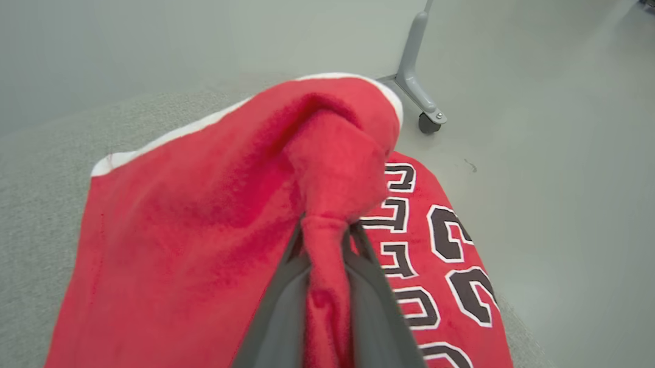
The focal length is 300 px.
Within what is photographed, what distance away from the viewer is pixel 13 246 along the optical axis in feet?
0.620

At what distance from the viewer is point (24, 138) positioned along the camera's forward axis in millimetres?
256

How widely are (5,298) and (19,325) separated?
0.075ft

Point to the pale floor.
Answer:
(567, 157)

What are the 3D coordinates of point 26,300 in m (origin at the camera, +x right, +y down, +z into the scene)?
(-0.188, 0.072, 0.171)

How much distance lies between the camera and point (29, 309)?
168mm

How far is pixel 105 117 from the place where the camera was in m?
0.282

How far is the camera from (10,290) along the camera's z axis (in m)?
0.172

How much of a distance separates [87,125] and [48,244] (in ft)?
0.424

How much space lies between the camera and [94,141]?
0.850 ft

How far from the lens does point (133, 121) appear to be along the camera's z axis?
28.0 centimetres

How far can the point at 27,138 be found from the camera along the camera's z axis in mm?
256

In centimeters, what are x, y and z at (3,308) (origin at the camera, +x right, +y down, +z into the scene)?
(-20.0, 7.7, 16.6)
